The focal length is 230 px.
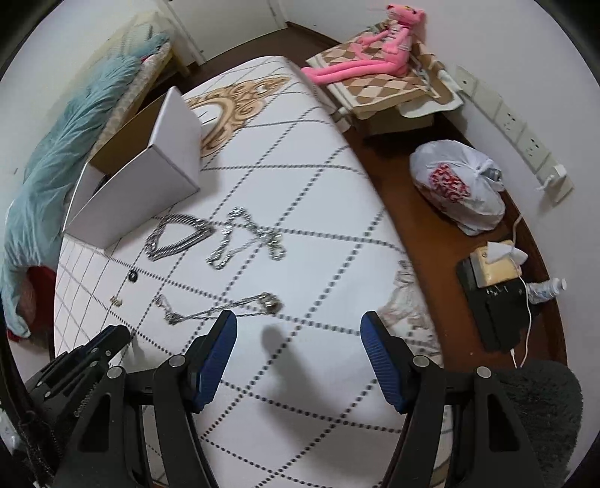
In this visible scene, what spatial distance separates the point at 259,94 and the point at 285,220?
0.639 feet

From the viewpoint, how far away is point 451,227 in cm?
54.1

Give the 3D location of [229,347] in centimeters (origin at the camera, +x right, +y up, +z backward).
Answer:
(-3.1, -4.1, -9.4)

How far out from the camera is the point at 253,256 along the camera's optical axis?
16.3cm

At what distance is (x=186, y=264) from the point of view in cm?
17.8

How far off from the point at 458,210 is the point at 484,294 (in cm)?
22.5

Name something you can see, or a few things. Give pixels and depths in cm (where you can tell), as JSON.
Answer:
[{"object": "white box", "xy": [150, 180], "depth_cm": 16.8}, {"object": "white checked tabletop", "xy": [318, 263], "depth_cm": 14.9}, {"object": "thin chain", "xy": [221, 306]}]

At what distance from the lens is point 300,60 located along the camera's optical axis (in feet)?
3.454

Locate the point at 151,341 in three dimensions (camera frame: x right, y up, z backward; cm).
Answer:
(-13.0, -7.6, -16.5)

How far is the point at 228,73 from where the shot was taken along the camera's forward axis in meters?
0.298

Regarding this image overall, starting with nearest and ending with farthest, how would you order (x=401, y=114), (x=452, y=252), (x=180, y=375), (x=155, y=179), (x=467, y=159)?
(x=180, y=375)
(x=155, y=179)
(x=467, y=159)
(x=401, y=114)
(x=452, y=252)

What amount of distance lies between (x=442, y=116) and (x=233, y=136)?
829 mm

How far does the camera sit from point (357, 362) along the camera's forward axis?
123 millimetres

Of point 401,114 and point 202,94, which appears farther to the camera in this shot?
point 401,114

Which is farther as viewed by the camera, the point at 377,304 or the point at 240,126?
the point at 240,126

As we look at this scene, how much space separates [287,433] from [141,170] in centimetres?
22.8

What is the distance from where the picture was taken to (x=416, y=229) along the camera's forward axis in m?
0.569

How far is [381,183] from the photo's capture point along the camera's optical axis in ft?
2.097
